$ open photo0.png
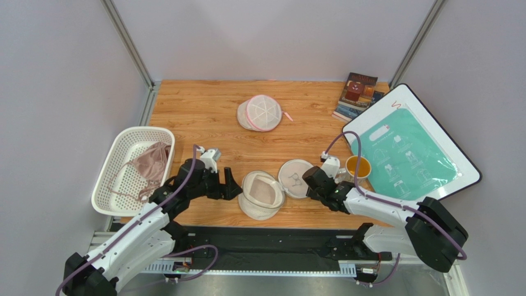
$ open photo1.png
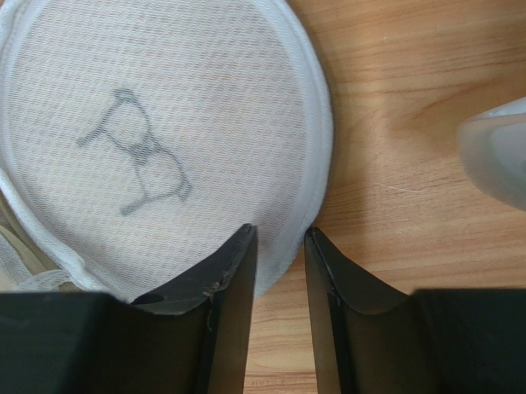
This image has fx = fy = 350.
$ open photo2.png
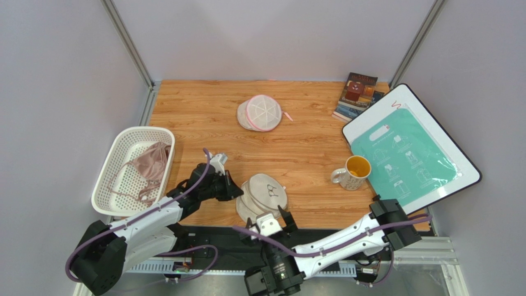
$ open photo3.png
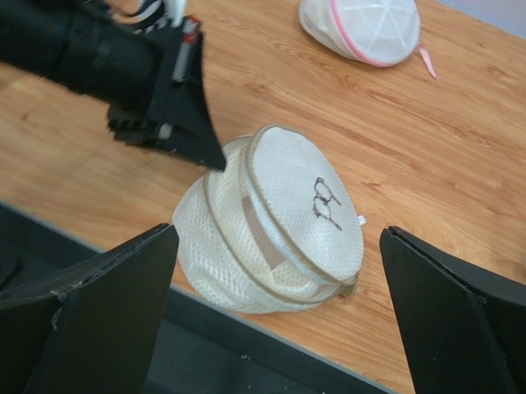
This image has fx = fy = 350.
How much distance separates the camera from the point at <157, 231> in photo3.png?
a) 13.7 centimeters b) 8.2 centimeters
a) 13.7 centimeters
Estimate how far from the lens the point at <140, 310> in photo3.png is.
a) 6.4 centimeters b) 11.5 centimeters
b) 11.5 centimeters
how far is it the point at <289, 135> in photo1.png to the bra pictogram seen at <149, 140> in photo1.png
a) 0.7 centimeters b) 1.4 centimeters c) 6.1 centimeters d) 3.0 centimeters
c) 6.1 centimeters
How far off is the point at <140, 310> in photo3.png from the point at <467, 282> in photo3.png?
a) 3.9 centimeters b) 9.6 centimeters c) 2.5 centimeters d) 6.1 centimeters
b) 9.6 centimeters
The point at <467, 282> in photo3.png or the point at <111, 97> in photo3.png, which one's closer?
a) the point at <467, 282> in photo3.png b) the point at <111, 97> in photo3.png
a) the point at <467, 282> in photo3.png
